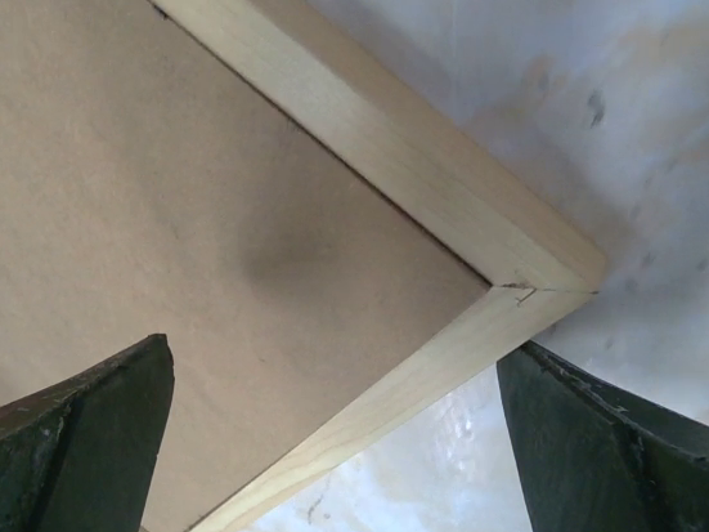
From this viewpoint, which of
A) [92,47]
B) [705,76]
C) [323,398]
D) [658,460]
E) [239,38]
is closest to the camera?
[658,460]

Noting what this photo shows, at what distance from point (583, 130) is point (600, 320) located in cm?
4.8

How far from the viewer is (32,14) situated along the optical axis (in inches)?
5.90

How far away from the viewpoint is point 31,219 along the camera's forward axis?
0.684 feet

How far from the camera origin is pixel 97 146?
168mm

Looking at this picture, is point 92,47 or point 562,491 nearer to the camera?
point 562,491

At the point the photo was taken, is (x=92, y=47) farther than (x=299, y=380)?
No

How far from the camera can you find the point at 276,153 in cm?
14.0

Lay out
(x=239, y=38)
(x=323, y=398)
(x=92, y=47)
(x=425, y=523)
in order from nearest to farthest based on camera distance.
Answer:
(x=239, y=38)
(x=92, y=47)
(x=323, y=398)
(x=425, y=523)

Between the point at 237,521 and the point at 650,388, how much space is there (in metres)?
0.22

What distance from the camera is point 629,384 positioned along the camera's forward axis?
0.462ft

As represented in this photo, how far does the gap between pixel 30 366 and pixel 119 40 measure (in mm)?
206

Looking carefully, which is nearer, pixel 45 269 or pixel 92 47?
pixel 92 47

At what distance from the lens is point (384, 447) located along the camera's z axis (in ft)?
0.66

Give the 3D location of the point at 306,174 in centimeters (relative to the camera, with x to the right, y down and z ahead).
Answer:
(-1.2, -2.3, 13.9)

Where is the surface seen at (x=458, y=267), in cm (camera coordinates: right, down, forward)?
(2.5, 0.0, 13.4)

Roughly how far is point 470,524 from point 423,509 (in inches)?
0.71

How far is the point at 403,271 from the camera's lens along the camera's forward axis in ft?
0.47

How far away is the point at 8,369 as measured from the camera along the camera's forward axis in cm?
29.6

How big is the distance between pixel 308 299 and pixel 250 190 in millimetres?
36

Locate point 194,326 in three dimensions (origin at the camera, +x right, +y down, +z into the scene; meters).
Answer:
(-0.057, 0.022, 0.198)

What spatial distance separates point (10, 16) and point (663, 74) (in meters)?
0.17

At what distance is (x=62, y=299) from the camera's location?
9.09 inches
